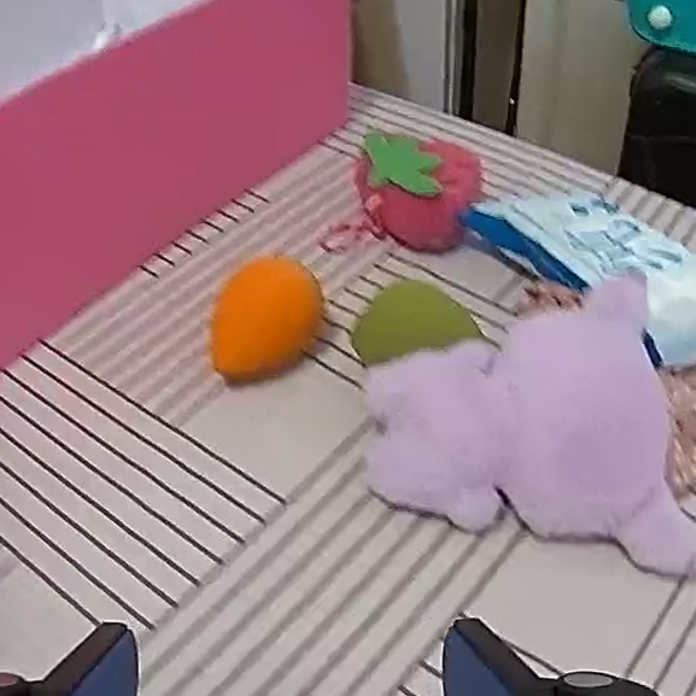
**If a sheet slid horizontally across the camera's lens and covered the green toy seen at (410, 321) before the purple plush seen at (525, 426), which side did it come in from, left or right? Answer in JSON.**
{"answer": "left"}

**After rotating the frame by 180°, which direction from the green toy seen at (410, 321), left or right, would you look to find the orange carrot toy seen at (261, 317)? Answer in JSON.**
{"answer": "right"}

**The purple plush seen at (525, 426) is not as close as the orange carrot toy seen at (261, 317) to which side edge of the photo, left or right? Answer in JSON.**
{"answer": "left"}

